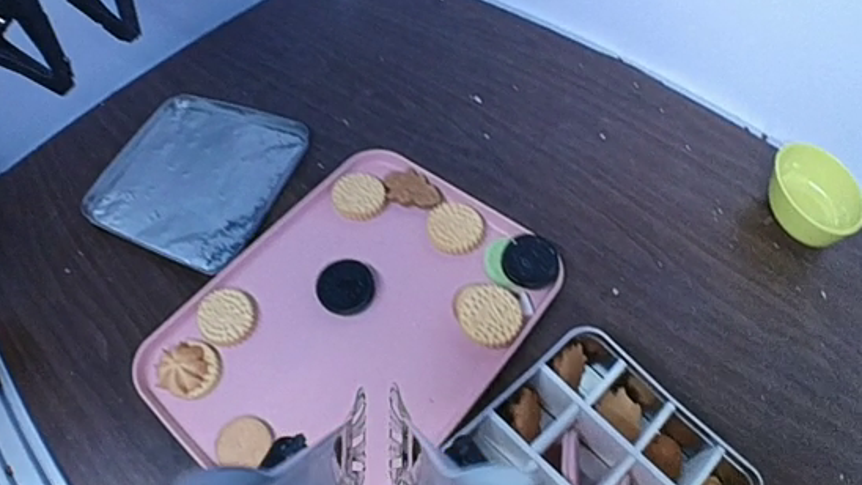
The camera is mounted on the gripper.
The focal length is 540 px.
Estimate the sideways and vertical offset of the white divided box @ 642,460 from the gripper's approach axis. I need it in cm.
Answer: The in-plane displacement from the gripper axis to the white divided box @ 642,460 amounts to 16.8 centimetres to the right and 18.2 centimetres down.
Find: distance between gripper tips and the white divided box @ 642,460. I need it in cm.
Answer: Around 27.1 centimetres to the white divided box @ 642,460.
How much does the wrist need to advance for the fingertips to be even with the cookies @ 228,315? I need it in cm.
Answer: Approximately 25.7 centimetres.
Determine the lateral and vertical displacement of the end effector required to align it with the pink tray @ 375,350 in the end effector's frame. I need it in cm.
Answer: The alignment correction needed for the pink tray @ 375,350 in the gripper's frame is 0.4 centimetres to the right and 18.7 centimetres down.
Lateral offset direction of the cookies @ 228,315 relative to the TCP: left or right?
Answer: My answer: left.
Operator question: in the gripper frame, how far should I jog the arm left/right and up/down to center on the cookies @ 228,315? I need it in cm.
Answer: The sideways and vertical offset from the gripper's axis to the cookies @ 228,315 is 11.0 centimetres to the left and 17.5 centimetres down.
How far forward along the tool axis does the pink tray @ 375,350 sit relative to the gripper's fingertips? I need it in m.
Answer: About 0.235 metres along the axis.
